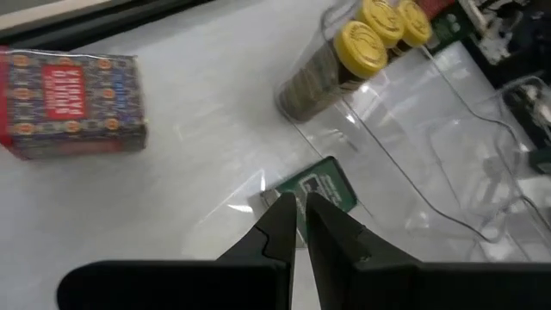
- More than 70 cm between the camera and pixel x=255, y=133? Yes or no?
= No
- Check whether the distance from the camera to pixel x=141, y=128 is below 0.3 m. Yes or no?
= Yes
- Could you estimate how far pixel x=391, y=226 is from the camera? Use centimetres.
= 33.5
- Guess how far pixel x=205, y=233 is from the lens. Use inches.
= 9.4
